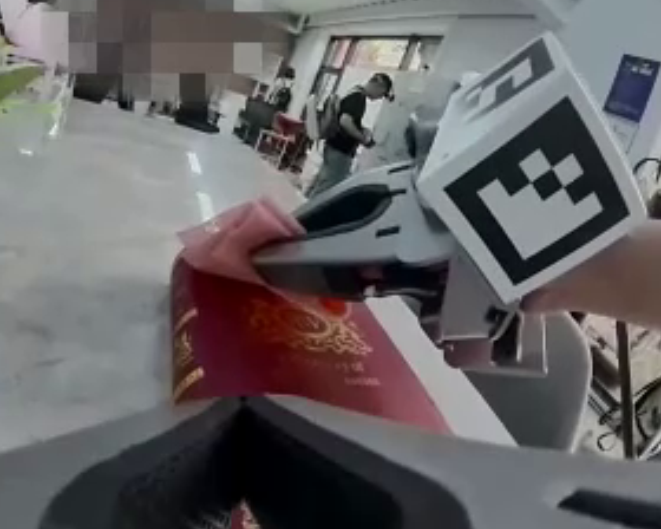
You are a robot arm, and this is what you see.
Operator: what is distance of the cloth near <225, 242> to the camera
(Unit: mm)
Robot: roughly 217 mm
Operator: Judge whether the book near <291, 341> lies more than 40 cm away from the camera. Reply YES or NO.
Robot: NO
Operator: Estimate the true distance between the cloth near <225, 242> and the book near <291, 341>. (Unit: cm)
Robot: roughly 7.7 cm
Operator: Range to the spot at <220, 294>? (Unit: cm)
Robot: roughly 23.6 cm
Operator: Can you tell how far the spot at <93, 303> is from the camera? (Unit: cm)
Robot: roughly 22.1 cm
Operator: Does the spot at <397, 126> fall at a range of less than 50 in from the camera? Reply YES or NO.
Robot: NO
